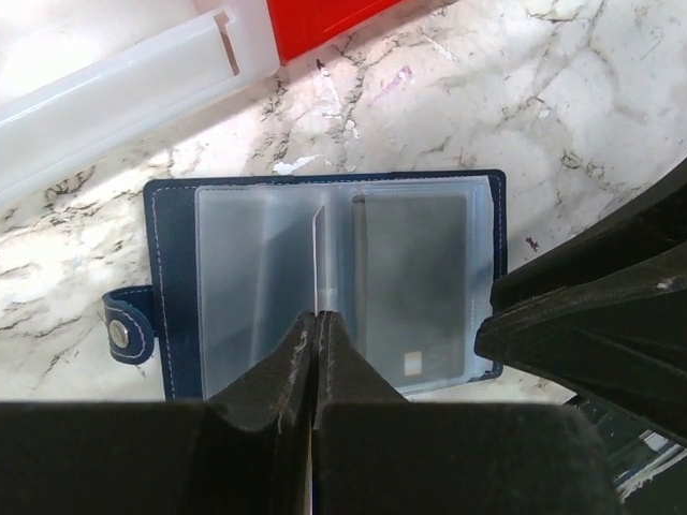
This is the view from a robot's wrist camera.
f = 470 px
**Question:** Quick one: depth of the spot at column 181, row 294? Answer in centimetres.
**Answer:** 17.9 centimetres

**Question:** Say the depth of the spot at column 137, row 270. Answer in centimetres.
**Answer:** 18.3 centimetres

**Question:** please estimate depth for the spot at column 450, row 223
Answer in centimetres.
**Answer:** 21.0 centimetres

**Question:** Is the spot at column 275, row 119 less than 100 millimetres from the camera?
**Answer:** Nope

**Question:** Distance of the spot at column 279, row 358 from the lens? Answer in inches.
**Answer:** 3.9 inches

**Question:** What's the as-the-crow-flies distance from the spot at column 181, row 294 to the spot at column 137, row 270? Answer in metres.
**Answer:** 0.021 metres

